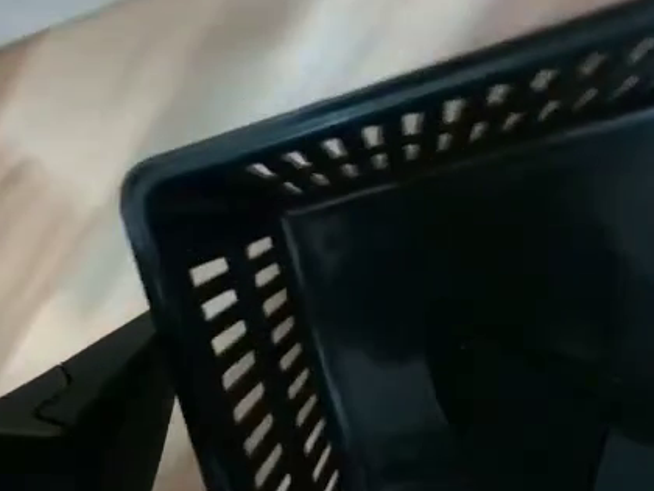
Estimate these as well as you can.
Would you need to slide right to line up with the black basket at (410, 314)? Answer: yep
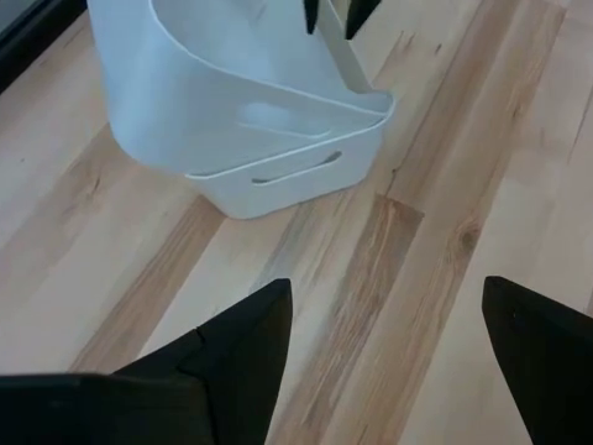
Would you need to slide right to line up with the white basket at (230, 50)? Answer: nope
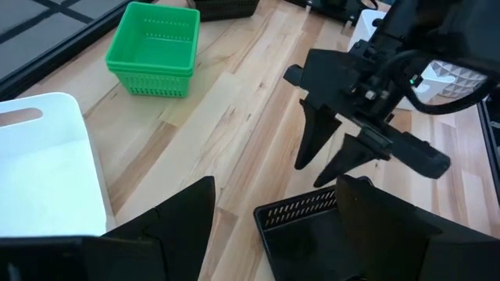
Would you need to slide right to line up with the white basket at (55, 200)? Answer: nope
